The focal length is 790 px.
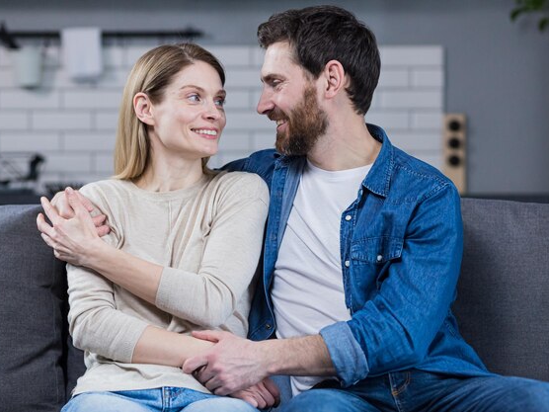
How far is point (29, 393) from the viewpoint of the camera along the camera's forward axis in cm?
181

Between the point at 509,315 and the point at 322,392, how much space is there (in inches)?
22.3

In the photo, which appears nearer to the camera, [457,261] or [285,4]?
[457,261]

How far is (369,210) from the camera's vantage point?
5.60ft

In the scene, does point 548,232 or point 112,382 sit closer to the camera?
point 112,382

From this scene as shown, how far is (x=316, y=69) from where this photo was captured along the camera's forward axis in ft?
6.14

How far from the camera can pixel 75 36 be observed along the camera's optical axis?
4201 millimetres

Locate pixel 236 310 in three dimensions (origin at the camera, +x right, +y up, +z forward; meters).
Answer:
(-0.08, -0.22, 1.71)

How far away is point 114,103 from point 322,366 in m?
3.09

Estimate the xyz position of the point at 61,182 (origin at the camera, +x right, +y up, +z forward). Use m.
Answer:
(-1.15, 0.13, 4.28)

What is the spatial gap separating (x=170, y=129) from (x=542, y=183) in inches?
127

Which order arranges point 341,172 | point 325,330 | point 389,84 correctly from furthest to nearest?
point 389,84, point 341,172, point 325,330

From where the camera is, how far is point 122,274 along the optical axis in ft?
5.10

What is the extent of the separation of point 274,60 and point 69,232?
25.4 inches

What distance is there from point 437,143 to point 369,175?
2758 mm

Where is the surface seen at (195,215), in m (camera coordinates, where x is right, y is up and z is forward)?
(-0.17, -0.02, 1.72)

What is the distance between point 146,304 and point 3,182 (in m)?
2.37

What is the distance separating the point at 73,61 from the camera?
13.8 ft

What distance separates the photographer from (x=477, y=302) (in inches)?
73.5

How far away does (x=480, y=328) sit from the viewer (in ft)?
6.11

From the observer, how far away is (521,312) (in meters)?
1.84

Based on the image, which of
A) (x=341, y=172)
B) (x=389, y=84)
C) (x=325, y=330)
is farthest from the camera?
(x=389, y=84)
